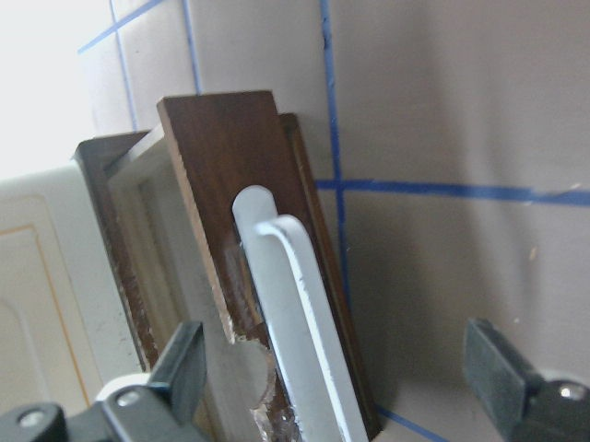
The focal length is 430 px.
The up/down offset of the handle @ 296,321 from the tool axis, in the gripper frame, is 42 millimeters down.
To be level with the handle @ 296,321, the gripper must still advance 91 millimeters.
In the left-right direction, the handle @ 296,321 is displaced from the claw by 17 millimeters left.
